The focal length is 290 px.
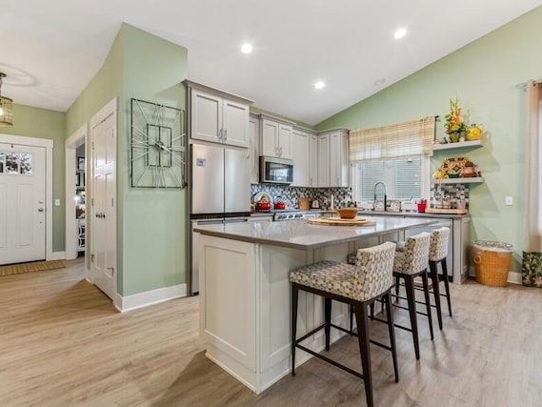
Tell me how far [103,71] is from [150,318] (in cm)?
290

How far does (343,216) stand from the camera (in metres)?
2.54

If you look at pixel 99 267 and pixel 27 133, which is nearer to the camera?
pixel 99 267

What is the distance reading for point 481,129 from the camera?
4243 mm

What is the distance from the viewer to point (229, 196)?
3.59 metres

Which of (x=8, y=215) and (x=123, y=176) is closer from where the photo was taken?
(x=123, y=176)

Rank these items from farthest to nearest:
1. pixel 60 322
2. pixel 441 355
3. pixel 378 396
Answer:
pixel 60 322 → pixel 441 355 → pixel 378 396

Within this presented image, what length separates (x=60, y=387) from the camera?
1695mm

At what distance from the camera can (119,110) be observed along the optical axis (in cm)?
290

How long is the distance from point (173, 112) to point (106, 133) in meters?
0.83

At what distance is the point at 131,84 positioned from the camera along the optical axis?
291 cm

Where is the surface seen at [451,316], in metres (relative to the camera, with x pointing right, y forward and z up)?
(1.69, 2.83, -1.06)

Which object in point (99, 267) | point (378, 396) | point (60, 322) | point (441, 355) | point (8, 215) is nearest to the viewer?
point (378, 396)

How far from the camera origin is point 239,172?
146 inches

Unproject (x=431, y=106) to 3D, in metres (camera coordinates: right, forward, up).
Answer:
(2.48, 4.69, 1.51)

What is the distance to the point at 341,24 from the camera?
11.2 feet

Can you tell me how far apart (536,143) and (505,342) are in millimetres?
2732

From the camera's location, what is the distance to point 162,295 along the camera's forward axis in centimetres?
312

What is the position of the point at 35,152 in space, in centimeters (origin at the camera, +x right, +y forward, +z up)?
(-406, 488, 89)

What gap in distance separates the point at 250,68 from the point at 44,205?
4289mm

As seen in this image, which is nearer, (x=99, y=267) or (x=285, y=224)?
(x=285, y=224)

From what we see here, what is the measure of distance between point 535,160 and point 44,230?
7.41 m

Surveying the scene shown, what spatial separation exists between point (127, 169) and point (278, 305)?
6.78ft
